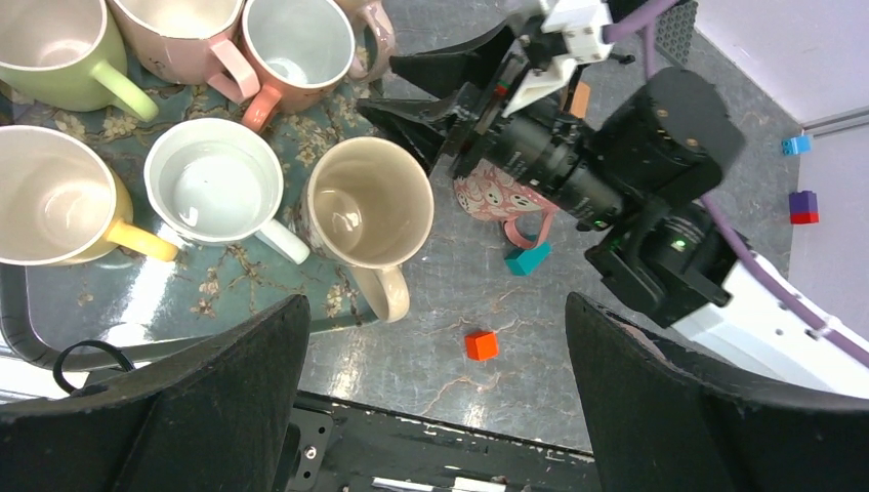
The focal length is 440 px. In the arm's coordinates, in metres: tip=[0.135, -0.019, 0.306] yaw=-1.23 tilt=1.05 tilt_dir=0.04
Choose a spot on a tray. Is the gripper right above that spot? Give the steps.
Tray: at (125, 299)
Where the gripper would land: (293, 294)
Gap right in the picture: about -0.131 m
Gap up in the picture: about -0.002 m
Picture right, in the arm's axes = (cos(yaw), sin(yaw)) = (cos(-1.23), sin(-1.23)) = (0.334, -0.942)
Picture up, in the arm's axes = (-sin(yaw), cos(yaw)) = (0.942, 0.334)
Move = gap right * picture right + gap up * picture up = -0.131 * (0.334, -0.942) + (-0.002) * (0.942, 0.334) = (-0.046, 0.123) m
New position = tip + move = (0.135, -0.019) + (-0.046, 0.123) = (0.089, 0.104) m
Length of the move = sqrt((-0.046)^2 + 0.123^2) = 0.131 m
Lined up (within 0.02 m)? 0.131 >= 0.02, so no
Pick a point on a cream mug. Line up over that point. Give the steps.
Cream mug: at (363, 214)
Where the gripper would land: (293, 294)
Gap right in the picture: about 0.060 m
Gap up in the picture: about 0.076 m
Picture right, in the arm's axes = (cos(yaw), sin(yaw)) = (cos(-1.23), sin(-1.23)) = (0.334, -0.942)
Picture up, in the arm's axes = (-sin(yaw), cos(yaw)) = (0.942, 0.334)
Move = gap right * picture right + gap up * picture up = 0.060 * (0.334, -0.942) + 0.076 * (0.942, 0.334) = (0.092, -0.031) m
New position = tip + move = (0.135, -0.019) + (0.092, -0.031) = (0.227, -0.050) m
Length of the move = sqrt(0.092^2 + (-0.031)^2) = 0.097 m
Lined up before moving (within 0.02 m)? 0.097 >= 0.02, so no
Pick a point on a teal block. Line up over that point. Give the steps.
Teal block: at (523, 260)
Where the gripper would land: (293, 294)
Gap right in the picture: about 0.251 m
Gap up in the picture: about 0.035 m
Picture right, in the arm's axes = (cos(yaw), sin(yaw)) = (cos(-1.23), sin(-1.23)) = (0.334, -0.942)
Picture up, in the arm's axes = (-sin(yaw), cos(yaw)) = (0.942, 0.334)
Move = gap right * picture right + gap up * picture up = 0.251 * (0.334, -0.942) + 0.035 * (0.942, 0.334) = (0.117, -0.225) m
New position = tip + move = (0.135, -0.019) + (0.117, -0.225) = (0.252, -0.244) m
Length of the move = sqrt(0.117^2 + (-0.225)^2) = 0.254 m
Lined up before moving (within 0.02 m)? 0.254 >= 0.02, so no
